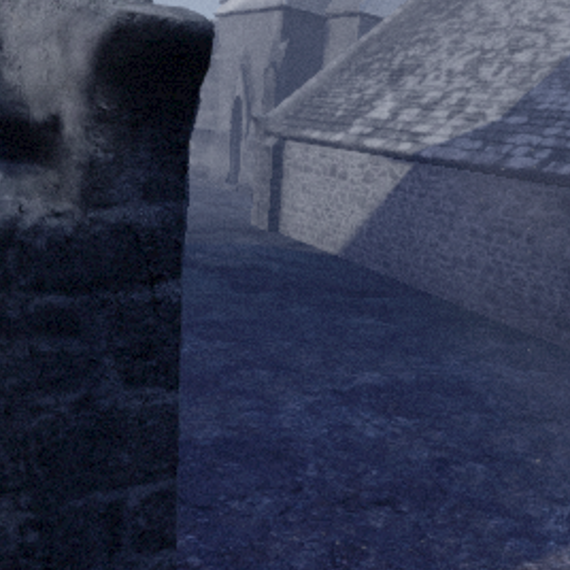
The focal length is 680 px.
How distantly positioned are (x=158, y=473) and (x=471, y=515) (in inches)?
134

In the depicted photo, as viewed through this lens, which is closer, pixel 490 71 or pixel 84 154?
pixel 84 154

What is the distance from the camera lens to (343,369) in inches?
367

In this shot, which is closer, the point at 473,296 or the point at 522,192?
the point at 522,192

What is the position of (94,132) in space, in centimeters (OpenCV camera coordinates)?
(-67, -54, 282)

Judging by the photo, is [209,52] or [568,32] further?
[568,32]

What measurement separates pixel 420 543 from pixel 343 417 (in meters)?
2.57

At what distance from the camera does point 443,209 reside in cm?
1461

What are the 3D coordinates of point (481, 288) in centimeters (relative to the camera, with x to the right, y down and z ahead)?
(401, 8, 1346)

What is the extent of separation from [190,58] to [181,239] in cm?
72

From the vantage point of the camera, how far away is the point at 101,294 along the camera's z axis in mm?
2960

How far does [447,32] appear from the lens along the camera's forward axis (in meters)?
19.4

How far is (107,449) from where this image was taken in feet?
10.3

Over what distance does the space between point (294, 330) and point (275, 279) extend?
3863mm

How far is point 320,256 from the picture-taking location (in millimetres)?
18328

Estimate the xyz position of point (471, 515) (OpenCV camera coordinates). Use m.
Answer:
(1.63, 2.03, 5.58)

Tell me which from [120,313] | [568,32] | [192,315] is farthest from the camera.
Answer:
[568,32]

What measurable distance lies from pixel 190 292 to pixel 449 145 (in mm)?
6250

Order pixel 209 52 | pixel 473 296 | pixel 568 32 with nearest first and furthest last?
pixel 209 52, pixel 473 296, pixel 568 32

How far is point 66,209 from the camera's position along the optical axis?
113 inches

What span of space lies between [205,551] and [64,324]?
270 centimetres

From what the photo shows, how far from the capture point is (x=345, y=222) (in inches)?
719

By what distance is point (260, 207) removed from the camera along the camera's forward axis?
2209 cm
